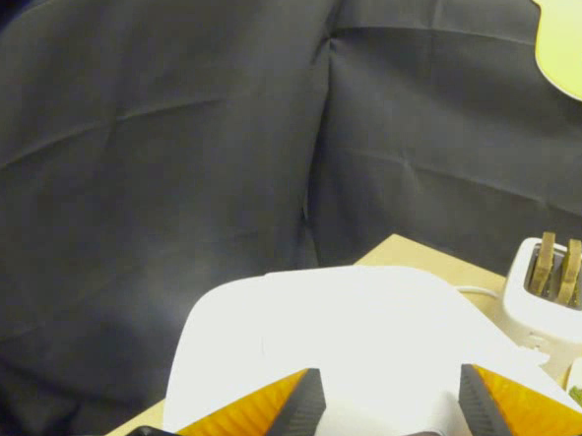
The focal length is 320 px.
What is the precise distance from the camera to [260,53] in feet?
1.766

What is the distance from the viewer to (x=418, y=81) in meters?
0.544

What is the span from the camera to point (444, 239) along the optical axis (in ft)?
2.112

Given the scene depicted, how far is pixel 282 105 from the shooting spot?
0.613m

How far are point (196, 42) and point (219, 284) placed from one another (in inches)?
22.52

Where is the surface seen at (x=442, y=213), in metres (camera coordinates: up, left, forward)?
(0.015, -0.325, 0.622)

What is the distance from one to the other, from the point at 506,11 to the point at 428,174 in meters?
0.439

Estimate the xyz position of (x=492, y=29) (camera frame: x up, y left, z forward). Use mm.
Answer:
(423, -334, 399)

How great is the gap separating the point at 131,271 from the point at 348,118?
1.983 ft

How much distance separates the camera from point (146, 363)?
26.07 inches

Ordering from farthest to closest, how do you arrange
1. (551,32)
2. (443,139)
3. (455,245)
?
(455,245) → (443,139) → (551,32)

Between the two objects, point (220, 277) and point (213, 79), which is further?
point (220, 277)

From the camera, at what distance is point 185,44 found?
1.521 feet

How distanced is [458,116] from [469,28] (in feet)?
0.713

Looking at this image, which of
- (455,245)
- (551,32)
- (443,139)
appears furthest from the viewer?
(455,245)

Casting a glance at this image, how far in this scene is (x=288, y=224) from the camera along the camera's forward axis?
745 millimetres

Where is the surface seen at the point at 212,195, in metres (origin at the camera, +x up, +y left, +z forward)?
(0.052, 0.161, 0.621)

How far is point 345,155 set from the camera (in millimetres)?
744

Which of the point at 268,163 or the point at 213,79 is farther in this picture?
the point at 268,163

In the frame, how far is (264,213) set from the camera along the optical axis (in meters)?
0.698

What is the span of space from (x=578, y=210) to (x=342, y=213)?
576 millimetres

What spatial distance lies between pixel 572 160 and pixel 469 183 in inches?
8.70

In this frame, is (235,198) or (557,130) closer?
(557,130)
